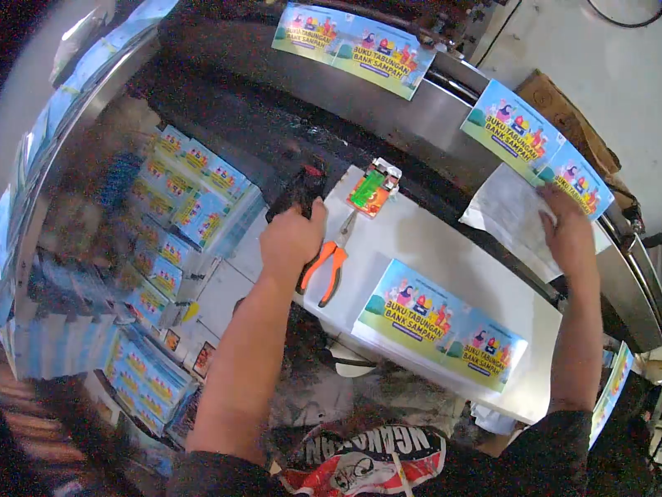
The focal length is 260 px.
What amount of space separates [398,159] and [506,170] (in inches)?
11.31

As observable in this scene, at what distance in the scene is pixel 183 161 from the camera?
89.2 centimetres

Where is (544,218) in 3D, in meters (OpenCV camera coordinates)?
(0.311, -0.046, 0.276)

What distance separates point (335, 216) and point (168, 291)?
850mm

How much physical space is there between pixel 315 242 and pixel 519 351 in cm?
41.5

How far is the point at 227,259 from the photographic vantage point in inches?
40.68

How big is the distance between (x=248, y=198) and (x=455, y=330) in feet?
2.85

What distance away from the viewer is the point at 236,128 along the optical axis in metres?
0.91

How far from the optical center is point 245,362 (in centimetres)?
32.2

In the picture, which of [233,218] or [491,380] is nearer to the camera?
[491,380]

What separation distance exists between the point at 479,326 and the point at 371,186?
296 millimetres

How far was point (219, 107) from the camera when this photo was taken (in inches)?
35.27

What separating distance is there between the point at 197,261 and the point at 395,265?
85.3 centimetres

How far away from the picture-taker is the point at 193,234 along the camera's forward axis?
2.904ft

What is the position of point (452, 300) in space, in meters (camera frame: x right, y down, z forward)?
(0.190, 0.082, 0.362)

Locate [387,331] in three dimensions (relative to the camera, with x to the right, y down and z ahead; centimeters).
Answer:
(8.3, 12.5, 36.3)

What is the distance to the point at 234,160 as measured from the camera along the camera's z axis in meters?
0.91

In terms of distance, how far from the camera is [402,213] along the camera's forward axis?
16.20 inches

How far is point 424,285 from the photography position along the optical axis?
370 mm
